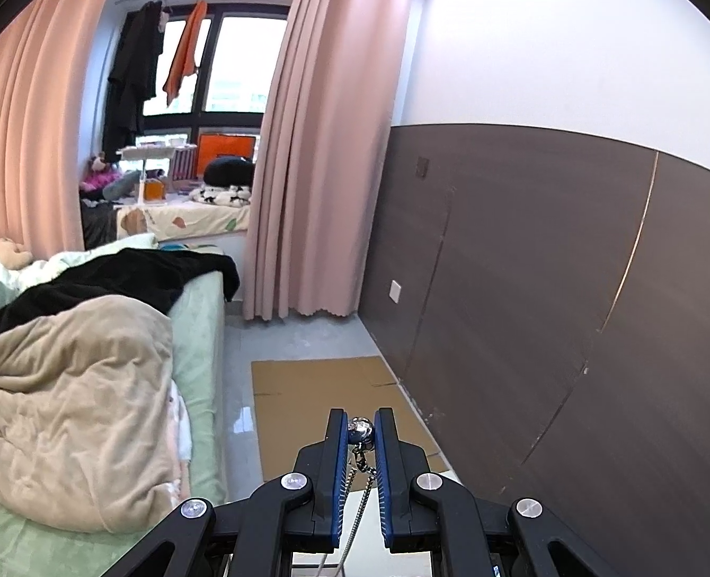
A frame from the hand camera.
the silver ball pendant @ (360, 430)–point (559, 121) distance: 99.7 cm.
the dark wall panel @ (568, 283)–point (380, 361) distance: 113.4 cm.
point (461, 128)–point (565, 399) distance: 102.1 cm.
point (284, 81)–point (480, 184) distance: 102.1 cm.
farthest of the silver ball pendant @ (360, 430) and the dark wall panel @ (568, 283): The dark wall panel.
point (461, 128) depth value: 112.5 cm.
